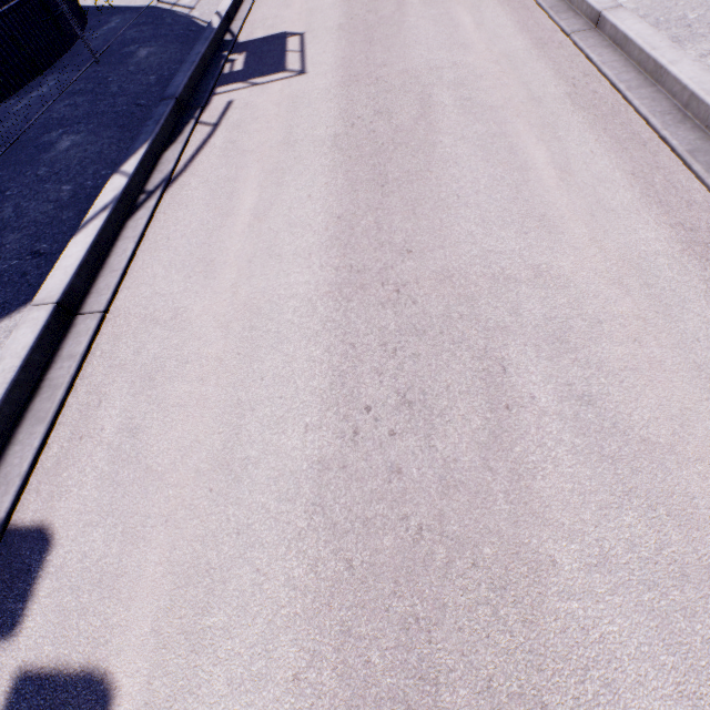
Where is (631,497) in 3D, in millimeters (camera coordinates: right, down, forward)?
(1797, 925, 2305)

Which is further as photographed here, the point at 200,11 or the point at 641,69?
the point at 200,11

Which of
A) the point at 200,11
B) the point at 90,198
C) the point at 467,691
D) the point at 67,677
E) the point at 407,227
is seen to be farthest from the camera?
the point at 200,11

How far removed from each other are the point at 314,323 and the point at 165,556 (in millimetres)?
2231

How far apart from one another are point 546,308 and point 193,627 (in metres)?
3.63

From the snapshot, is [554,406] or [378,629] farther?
[554,406]

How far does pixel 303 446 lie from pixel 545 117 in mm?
5320

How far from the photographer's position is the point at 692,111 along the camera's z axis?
13.6 feet

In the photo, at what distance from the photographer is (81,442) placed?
3215 mm

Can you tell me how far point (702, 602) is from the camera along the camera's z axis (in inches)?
78.1

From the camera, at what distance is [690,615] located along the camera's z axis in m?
1.96

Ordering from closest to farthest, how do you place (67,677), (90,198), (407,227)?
(67,677) → (407,227) → (90,198)

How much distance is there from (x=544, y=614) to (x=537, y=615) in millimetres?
39

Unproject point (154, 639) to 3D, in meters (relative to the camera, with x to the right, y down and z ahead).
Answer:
(-1.30, 1.85, 2.31)

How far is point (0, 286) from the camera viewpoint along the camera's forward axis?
4.84 metres

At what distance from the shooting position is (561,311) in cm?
314

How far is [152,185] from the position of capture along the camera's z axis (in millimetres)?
5383

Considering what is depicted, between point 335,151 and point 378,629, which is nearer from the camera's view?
point 378,629

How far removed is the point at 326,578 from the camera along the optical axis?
2338mm

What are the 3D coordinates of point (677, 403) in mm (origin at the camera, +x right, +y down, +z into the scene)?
(2332, 349, 2568)

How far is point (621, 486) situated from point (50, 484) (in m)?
4.43

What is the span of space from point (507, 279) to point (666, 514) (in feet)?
7.09

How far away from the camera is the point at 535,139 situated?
4.57 meters
